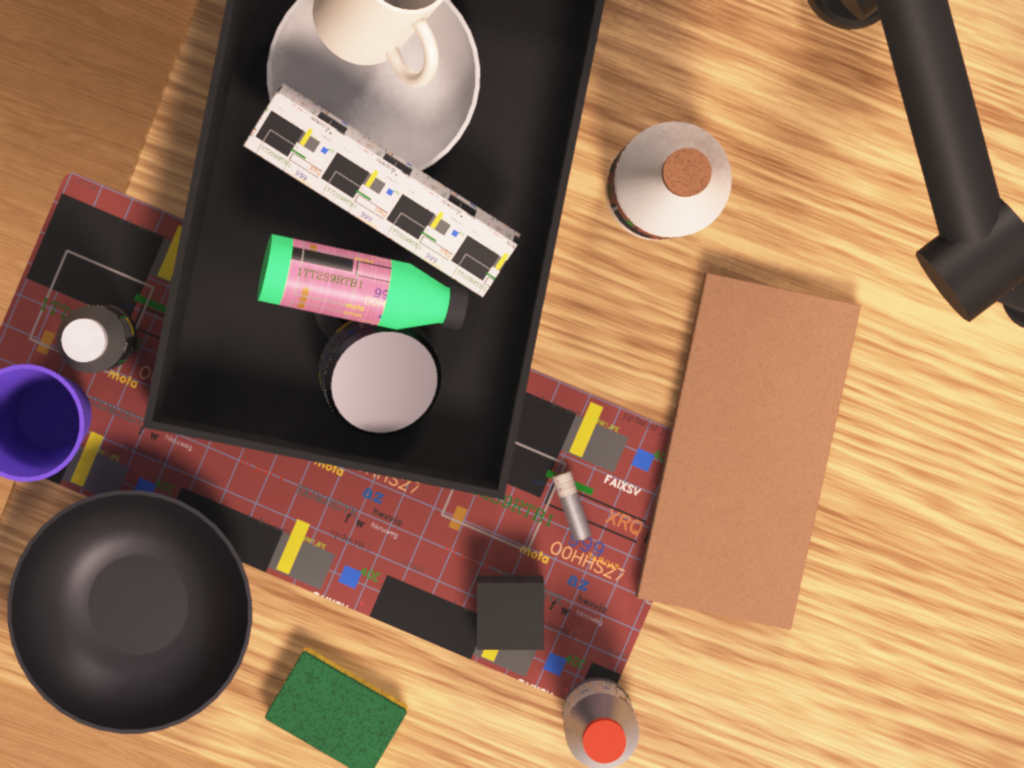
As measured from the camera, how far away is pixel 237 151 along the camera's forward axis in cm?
190.6

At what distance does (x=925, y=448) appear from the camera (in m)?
1.922

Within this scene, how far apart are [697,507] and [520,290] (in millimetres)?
204

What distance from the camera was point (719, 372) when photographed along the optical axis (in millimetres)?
1896

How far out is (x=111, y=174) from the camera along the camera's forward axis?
275.8cm

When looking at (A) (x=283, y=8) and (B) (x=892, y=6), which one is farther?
(A) (x=283, y=8)

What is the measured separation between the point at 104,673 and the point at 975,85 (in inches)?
30.31

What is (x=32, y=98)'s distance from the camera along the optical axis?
275.4 cm

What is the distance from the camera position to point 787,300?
6.215ft

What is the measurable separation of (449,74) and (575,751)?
0.495 m

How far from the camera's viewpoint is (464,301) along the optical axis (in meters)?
1.840

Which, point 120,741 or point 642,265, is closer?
point 642,265

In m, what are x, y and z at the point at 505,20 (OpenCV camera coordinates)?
(-0.005, -0.265, 1.904)

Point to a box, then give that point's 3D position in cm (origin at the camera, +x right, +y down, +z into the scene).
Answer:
(382, 190), at (-9.1, -13.6, 183.1)

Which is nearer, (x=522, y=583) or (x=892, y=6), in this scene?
(x=892, y=6)

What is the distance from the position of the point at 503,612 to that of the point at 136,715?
0.277 meters

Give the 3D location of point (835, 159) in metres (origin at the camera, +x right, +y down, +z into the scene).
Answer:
(0.237, -0.164, 1.913)

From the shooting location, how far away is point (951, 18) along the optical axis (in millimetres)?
1525
